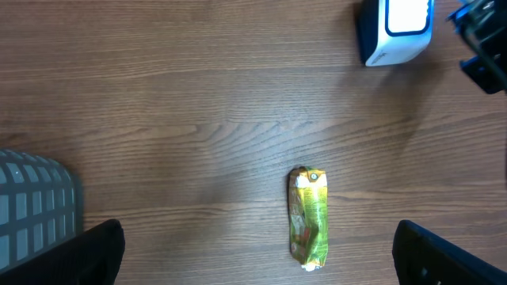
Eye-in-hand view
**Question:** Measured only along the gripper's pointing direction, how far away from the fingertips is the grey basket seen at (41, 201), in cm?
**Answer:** 15.2 centimeters

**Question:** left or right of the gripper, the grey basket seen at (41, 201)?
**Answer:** left

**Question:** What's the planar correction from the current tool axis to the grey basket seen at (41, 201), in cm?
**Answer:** 23.5 centimeters left; 10.9 centimeters down

